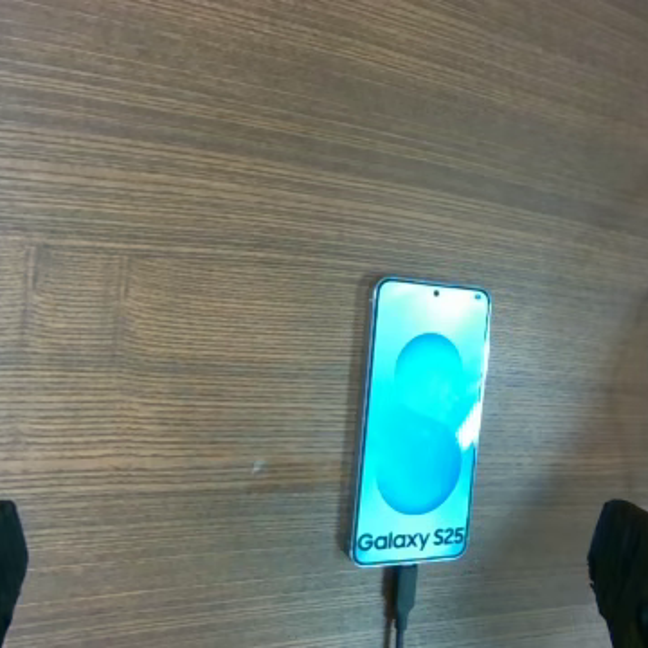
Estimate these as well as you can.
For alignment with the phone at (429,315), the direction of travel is right.
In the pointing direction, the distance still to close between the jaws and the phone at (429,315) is 20 centimeters.
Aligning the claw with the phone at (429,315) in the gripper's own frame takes 6 centimeters to the right and 6 centimeters down.
